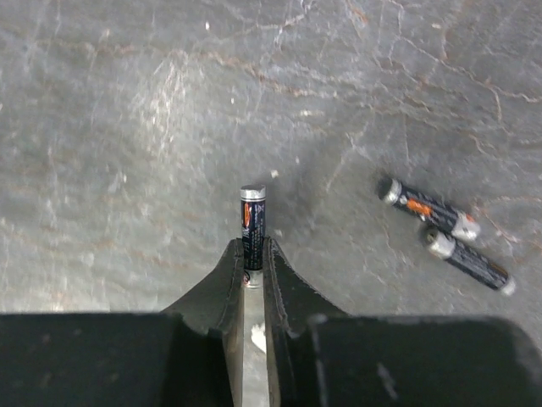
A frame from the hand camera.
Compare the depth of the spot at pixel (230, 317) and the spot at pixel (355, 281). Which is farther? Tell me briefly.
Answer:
The spot at pixel (355, 281), by depth.
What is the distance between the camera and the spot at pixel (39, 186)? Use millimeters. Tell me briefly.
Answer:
It's 155 millimetres away.
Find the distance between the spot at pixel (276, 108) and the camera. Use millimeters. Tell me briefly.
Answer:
147 millimetres, roughly.
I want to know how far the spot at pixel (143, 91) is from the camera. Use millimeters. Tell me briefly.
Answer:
I'd say 145 millimetres.
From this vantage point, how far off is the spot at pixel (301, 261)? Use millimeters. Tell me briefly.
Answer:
Approximately 164 millimetres.
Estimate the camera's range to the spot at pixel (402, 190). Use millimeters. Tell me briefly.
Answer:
I'd estimate 147 millimetres.
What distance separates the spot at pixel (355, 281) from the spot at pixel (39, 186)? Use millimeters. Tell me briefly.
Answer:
Roughly 146 millimetres in a straight line.
